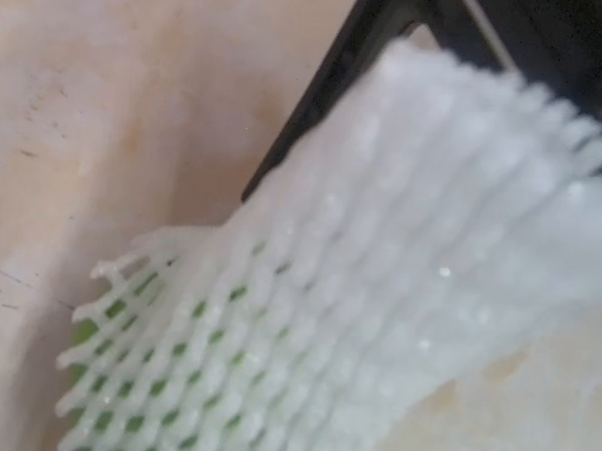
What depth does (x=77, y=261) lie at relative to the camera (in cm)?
17.9

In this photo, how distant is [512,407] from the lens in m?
0.191

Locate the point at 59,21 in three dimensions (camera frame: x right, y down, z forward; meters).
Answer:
(-0.109, -0.087, 0.235)

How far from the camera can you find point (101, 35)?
23.6 cm

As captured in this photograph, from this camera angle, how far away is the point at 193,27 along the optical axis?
9.85 inches

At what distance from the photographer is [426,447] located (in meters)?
0.177

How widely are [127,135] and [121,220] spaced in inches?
1.50

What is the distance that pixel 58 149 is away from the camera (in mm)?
200

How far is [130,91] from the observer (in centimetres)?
22.3

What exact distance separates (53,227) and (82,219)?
0.035 feet

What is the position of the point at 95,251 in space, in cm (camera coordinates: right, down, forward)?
(-7.1, 0.8, 18.2)

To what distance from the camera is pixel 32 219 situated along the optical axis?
18.2 cm

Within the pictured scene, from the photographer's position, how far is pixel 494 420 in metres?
0.187

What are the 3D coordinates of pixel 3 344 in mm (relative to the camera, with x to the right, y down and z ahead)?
(-93, 35, 158)
